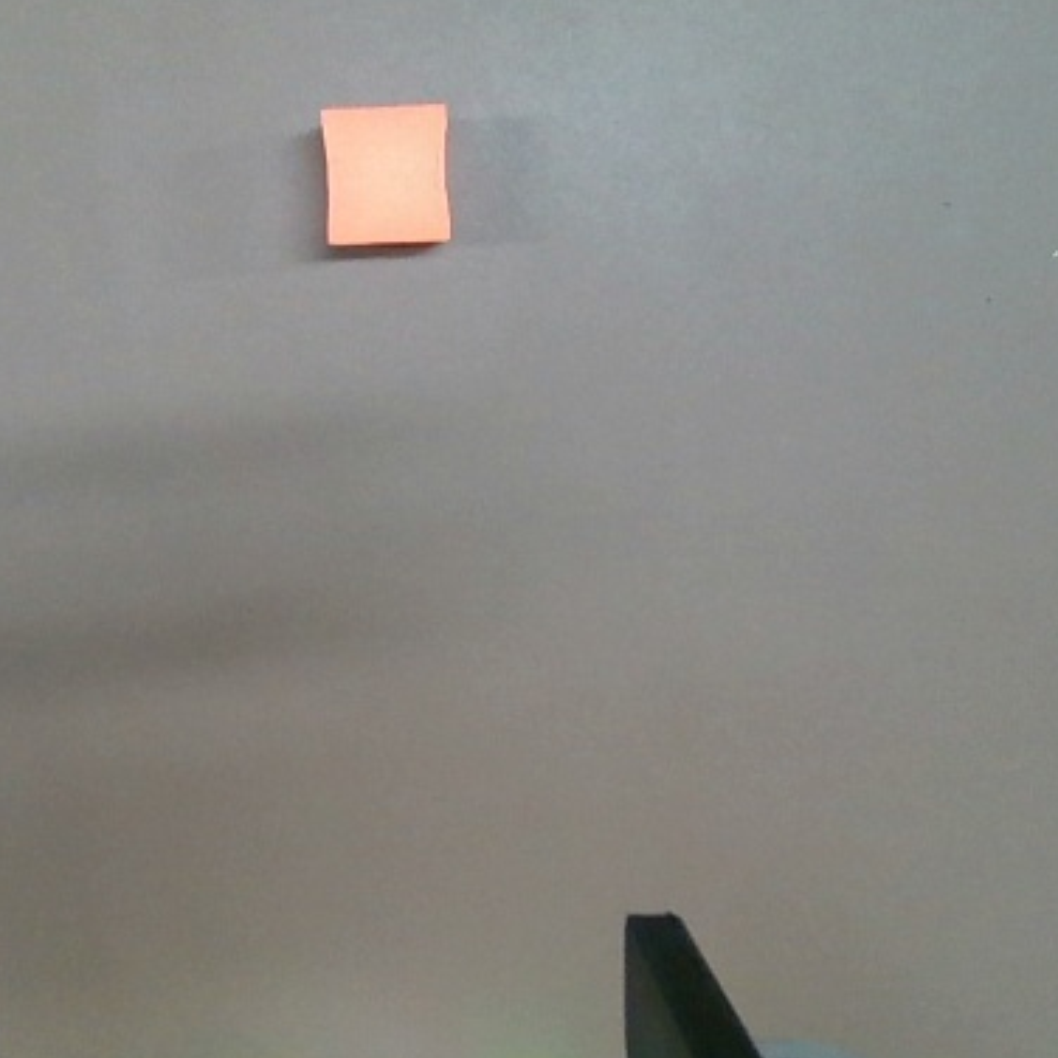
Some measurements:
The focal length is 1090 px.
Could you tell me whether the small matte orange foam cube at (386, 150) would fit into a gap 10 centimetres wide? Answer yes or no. yes
